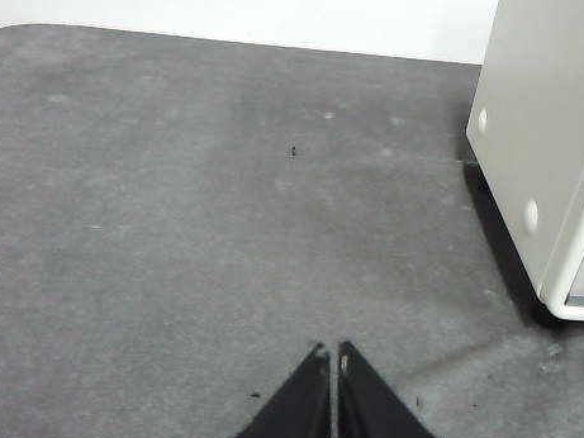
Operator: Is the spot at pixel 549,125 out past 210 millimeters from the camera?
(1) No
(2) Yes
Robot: (2) Yes
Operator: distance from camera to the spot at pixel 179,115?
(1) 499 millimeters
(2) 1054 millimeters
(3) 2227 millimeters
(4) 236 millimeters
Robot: (1) 499 millimeters
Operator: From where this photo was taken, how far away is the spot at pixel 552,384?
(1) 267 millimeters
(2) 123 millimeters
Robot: (1) 267 millimeters
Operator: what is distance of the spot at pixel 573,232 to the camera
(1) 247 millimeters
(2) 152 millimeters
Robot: (1) 247 millimeters
